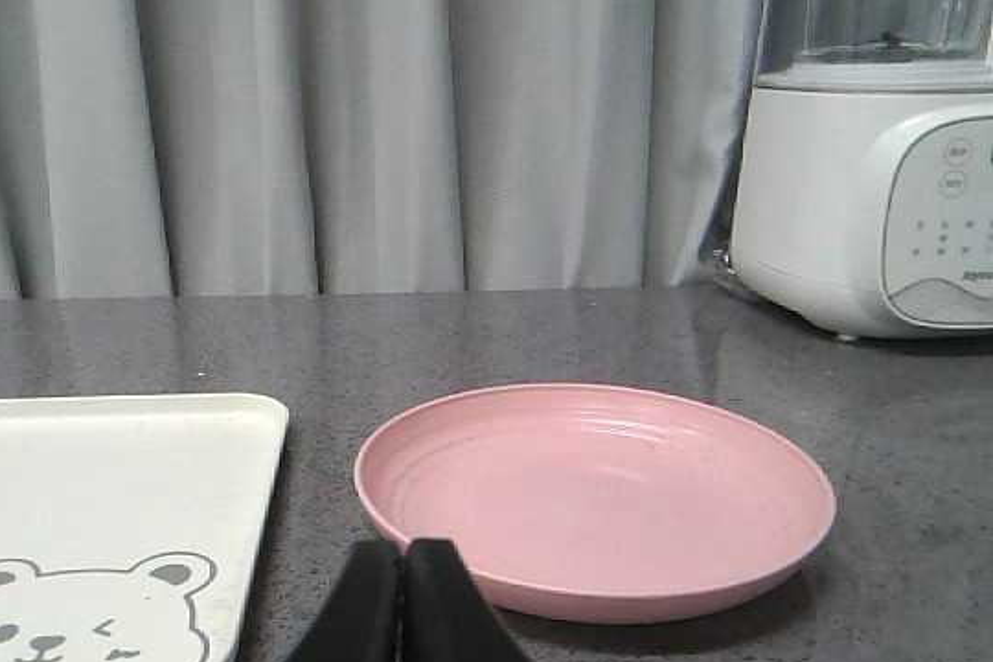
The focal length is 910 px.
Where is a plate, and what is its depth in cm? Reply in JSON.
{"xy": [591, 501], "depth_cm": 41.2}
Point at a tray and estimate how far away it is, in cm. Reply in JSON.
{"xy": [34, 572], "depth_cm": 36.9}
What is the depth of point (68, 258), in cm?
78.6
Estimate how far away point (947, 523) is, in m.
0.40
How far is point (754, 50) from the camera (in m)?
0.72
